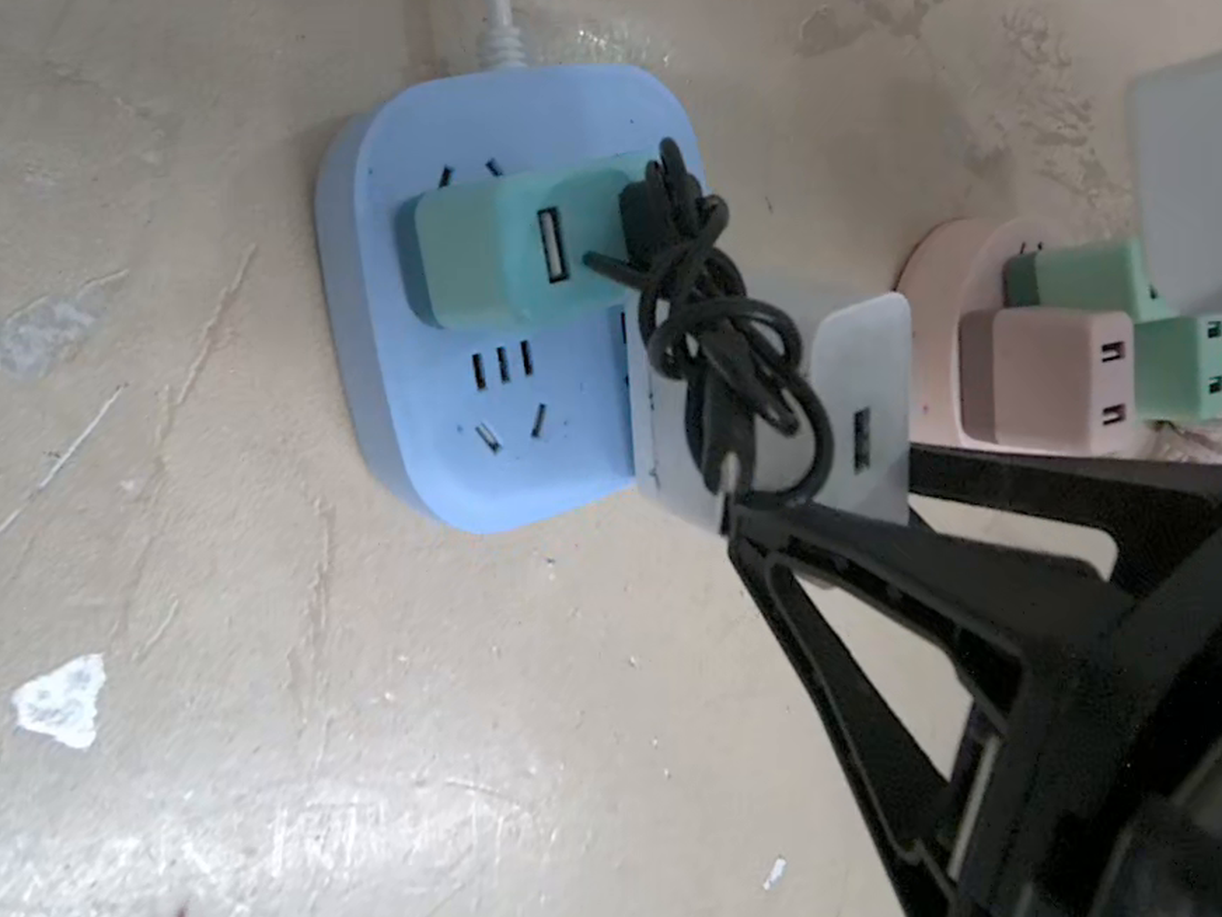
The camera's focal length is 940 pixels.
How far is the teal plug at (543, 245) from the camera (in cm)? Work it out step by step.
Physical size ≈ 4.5 cm
Opposite edges: (420, 264), (623, 234)
Size in the image = √((623 - 420)² + (264 - 234)²) = 205 px
Depth = focal length · physical size / size in the image = 940 · 4.5 / 205 = 20.6 cm
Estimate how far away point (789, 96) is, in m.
0.299
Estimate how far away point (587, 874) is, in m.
0.276
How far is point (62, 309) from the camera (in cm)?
18.8
